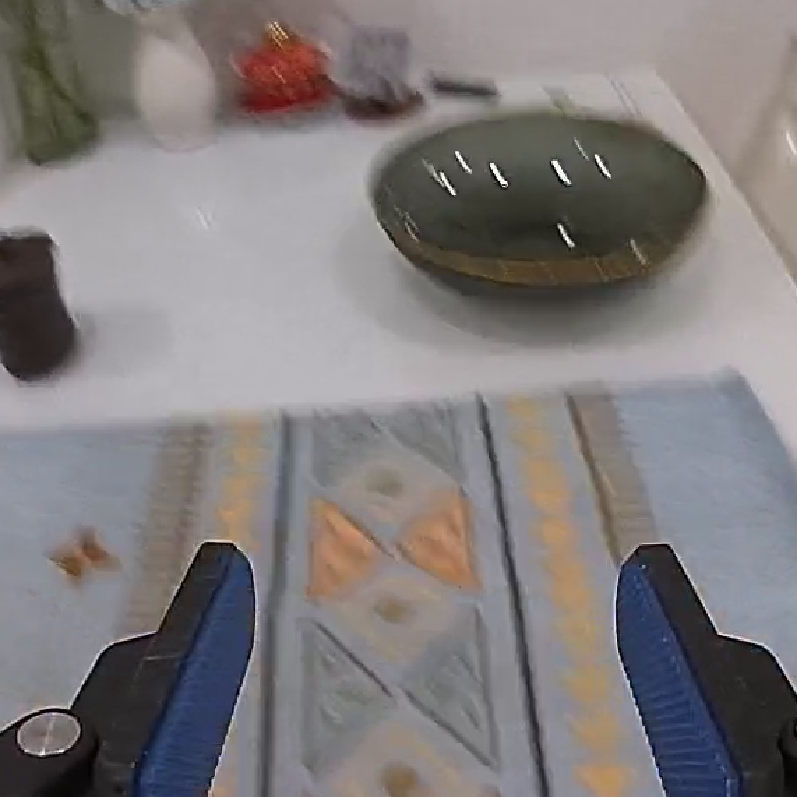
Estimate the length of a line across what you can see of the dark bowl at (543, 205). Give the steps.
Real size ≈ 26.9 cm
Opposite edges: (371, 203), (705, 203)
Size in the image = 705 − 371 = 334 px
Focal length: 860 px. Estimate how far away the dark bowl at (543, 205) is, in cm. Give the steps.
Distance from the camera = focal length × real size / size in the image = 860 × 26.9 / 334 = 69.3 cm
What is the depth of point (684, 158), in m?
0.698
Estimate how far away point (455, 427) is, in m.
0.578
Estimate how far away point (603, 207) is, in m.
0.733
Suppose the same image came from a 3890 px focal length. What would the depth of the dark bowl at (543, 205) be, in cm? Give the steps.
Distance from the camera = focal length × real size / size in the image = 3890 × 26.9 / 334 = 313.3 cm
